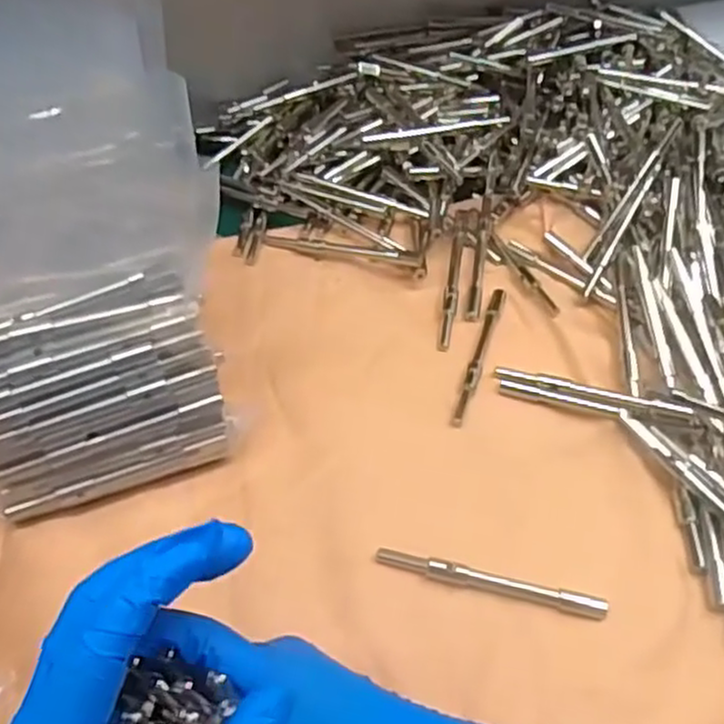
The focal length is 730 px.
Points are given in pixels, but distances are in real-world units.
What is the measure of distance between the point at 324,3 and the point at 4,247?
14.23 inches

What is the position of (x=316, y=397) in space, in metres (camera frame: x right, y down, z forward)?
(-0.027, 0.021, 0.428)

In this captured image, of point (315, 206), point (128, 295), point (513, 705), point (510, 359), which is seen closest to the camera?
point (513, 705)

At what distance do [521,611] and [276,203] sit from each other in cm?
32.3

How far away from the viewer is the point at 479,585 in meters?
0.352

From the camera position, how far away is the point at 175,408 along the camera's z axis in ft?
1.187

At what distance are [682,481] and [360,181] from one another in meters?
0.313

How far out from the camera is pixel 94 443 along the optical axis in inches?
14.02

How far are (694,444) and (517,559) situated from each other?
0.429ft

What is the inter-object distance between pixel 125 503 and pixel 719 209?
0.413 meters

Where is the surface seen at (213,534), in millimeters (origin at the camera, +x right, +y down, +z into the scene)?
(-44, 51, 215)

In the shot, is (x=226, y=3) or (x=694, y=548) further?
(x=226, y=3)

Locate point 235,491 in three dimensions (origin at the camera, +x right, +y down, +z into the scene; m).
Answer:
(-0.067, 0.069, 0.386)

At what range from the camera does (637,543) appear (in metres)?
0.375

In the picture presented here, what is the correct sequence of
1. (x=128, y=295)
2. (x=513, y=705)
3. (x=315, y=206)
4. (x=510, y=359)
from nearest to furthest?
(x=513, y=705) < (x=128, y=295) < (x=510, y=359) < (x=315, y=206)

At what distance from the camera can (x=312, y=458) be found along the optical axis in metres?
0.400

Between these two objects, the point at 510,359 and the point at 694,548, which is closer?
the point at 694,548

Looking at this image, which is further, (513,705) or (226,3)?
(226,3)

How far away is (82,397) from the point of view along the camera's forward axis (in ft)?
1.118

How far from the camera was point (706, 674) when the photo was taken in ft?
1.098

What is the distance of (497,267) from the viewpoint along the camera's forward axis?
19.38 inches

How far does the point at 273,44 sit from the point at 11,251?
0.300 meters

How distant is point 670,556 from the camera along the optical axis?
1.218 ft
